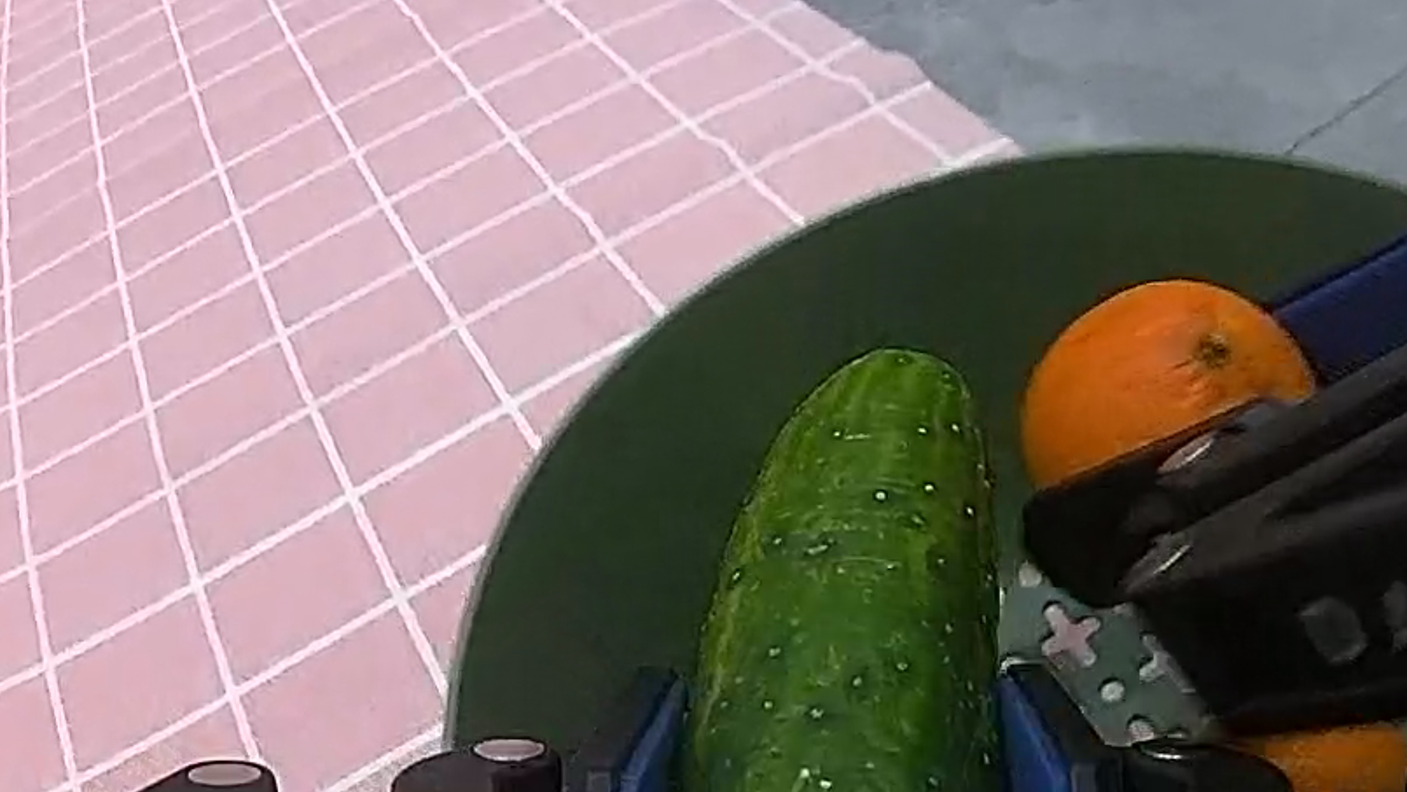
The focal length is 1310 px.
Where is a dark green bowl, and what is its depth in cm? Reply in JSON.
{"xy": [586, 513], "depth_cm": 20.8}
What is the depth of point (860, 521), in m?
0.140
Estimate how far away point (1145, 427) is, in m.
0.158
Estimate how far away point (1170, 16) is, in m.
1.155
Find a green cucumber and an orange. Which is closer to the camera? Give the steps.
Green cucumber: at (857, 705), depth ≈ 11.9 cm
Orange: at (1163, 373), depth ≈ 16.0 cm
Depths: 11.9 < 16.0
Answer: green cucumber
